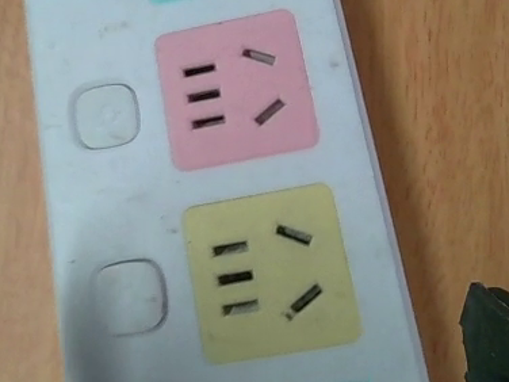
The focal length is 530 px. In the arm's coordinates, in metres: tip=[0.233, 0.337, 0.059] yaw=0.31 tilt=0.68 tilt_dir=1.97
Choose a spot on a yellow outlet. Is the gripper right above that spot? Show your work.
Yellow outlet: pixel (272, 278)
Where the gripper would land: (223, 306)
Gap right in the image ≈ 0.011 m
Gap up in the image ≈ 0.006 m
Image right, in the arm's axes = (cos(yaw), sin(yaw)) = (cos(0.31), sin(0.31)) = (0.952, 0.305)
Image up, in the arm's axes = (-sin(yaw), cos(yaw)) = (-0.305, 0.952)
Move = gap right * image right + gap up * image up = 0.011 * (0.952, 0.305) + 0.006 * (-0.305, 0.952) = (0.009, 0.009) m
Goal = tip + move = (0.233, 0.337) + (0.009, 0.009) = (0.242, 0.346) m
Distance to move = sqrt(0.009^2 + 0.009^2) = 0.013 m
Lined up (within 0.02 m)? 0.013 < 0.02, so yes
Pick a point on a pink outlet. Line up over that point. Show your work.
Pink outlet: pixel (236, 84)
Where the gripper would land: (223, 306)
Gap right in the image ≈ 0.003 m
Gap up in the image ≈ 0.049 m
Image right, in the arm's axes = (cos(yaw), sin(yaw)) = (cos(0.31), sin(0.31)) = (0.952, 0.305)
Image up, in the arm's axes = (-sin(yaw), cos(yaw)) = (-0.305, 0.952)
Move = gap right * image right + gap up * image up = 0.003 * (0.952, 0.305) + 0.049 * (-0.305, 0.952) = (-0.012, 0.048) m
Goal = tip + move = (0.233, 0.337) + (-0.012, 0.048) = (0.221, 0.385) m
Distance to move = sqrt((-0.012)^2 + 0.048^2) = 0.049 m
Lined up already (within 0.02 m)? 0.049 >= 0.02, so no
